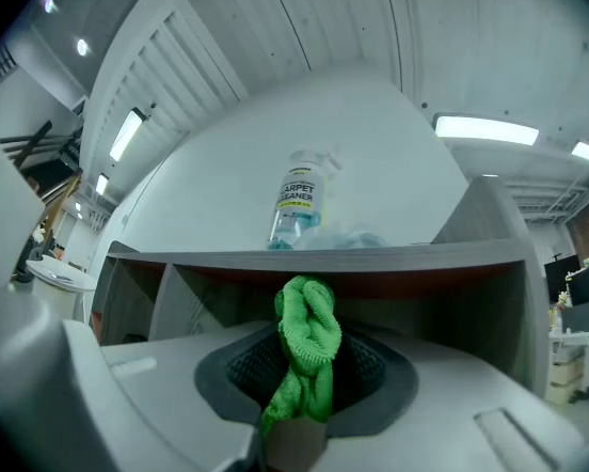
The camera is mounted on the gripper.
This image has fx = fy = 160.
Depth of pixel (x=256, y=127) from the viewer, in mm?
601 millimetres from the camera.
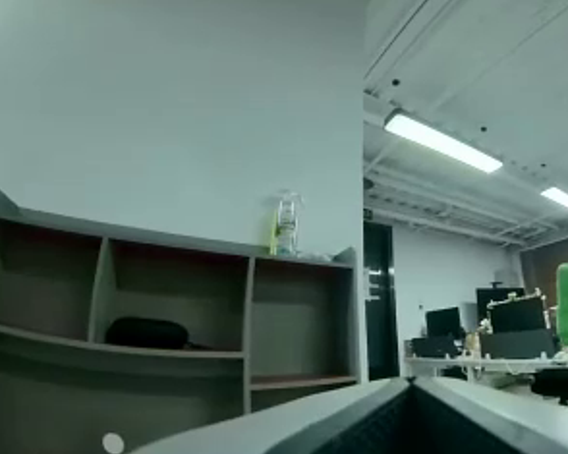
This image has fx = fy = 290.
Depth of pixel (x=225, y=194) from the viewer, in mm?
865 millimetres from the camera.
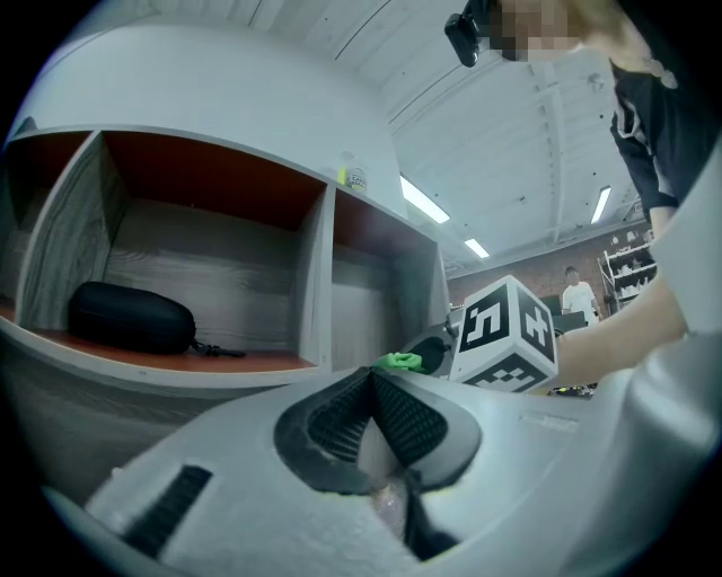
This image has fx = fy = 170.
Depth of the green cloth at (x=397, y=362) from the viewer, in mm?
210 millimetres from the camera.
